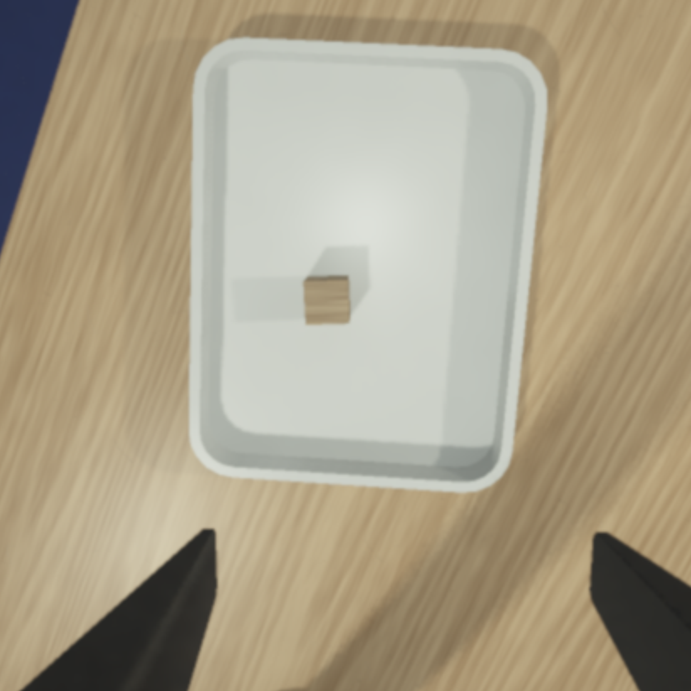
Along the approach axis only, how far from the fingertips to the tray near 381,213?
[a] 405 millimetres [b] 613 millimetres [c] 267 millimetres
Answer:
c
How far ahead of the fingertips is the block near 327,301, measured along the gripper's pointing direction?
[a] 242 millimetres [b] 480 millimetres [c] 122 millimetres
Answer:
a
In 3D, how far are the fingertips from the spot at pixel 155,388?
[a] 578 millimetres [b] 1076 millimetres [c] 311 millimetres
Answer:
c
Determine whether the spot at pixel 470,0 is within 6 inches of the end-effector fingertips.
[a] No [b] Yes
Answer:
a
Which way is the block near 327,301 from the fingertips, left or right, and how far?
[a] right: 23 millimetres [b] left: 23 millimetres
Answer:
b
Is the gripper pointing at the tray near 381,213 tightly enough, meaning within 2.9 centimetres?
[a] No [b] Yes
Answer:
a
